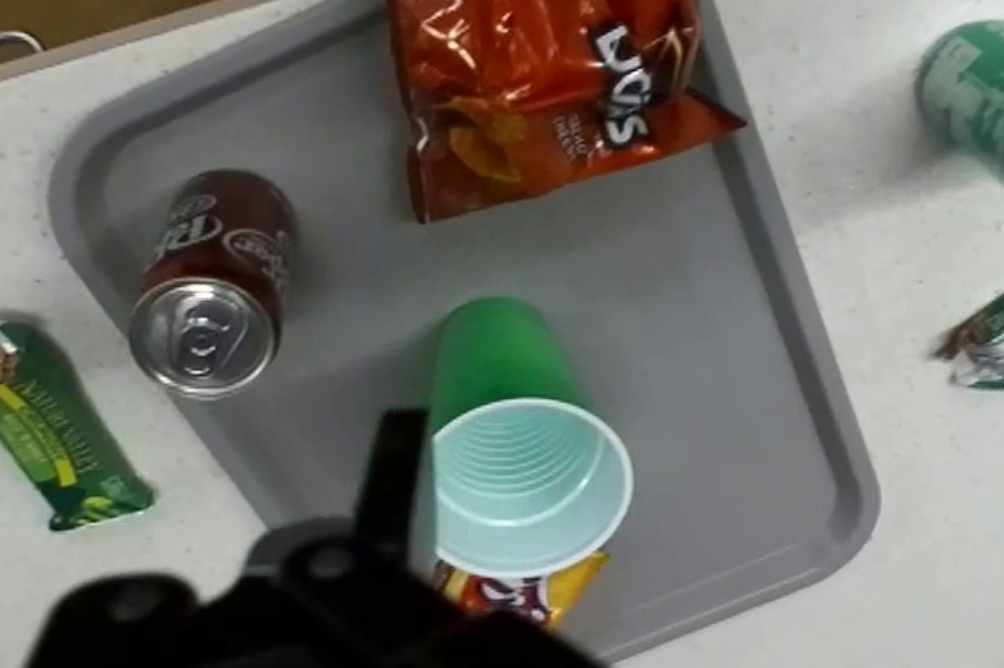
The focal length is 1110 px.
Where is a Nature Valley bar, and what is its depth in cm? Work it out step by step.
Pixel: (46, 418)
Edge pixels: (0, 439), (81, 385)
Span in pixels = sqrt((81 - 0)**2 + (439 - 385)**2) = 97 px
True span ~ 4.5 cm
Distance = focal length * true span / span in pixels = 1110 * 4.5 / 97 = 51.5 cm
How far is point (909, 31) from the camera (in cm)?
50.3
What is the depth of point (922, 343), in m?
0.591
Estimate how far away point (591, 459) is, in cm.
48.9
